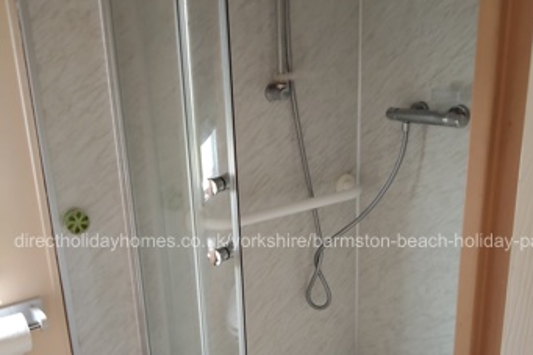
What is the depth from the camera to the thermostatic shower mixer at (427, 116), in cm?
180.9
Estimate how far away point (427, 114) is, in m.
1.78
